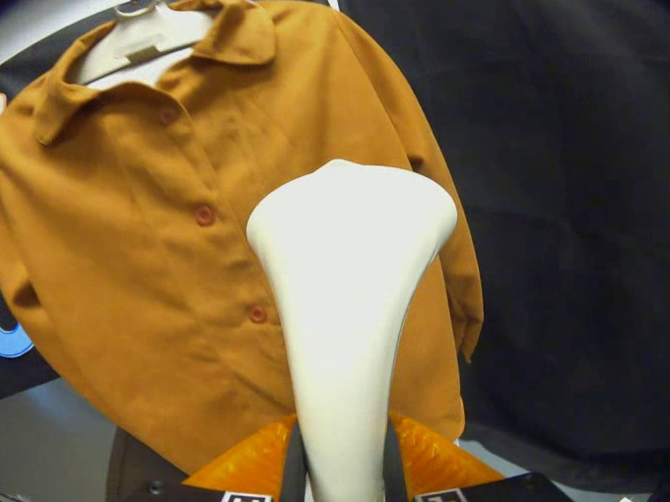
[INFO] viewer distance to the white garment steamer at pixel (347, 306): 12.2 centimeters.
[INFO] Euclidean distance the mustard-brown button shirt at pixel (140, 238) to the white garment steamer at pixel (347, 306): 17.9 centimeters.
[INFO] sensor-to-mustard-brown button shirt at pixel (140, 238) distance: 21.1 centimeters.
[INFO] 3D distance between the point at (288, 476) and the point at (374, 114): 29.1 centimeters.
[INFO] the point at (96, 222) camera distance: 19.5 centimeters.
[INFO] the point at (197, 409) observed depth: 22.4 centimeters.
[INFO] the point at (288, 476) distance from lens: 7.9 centimeters.
[INFO] the point at (209, 403) camera distance: 22.9 centimeters.
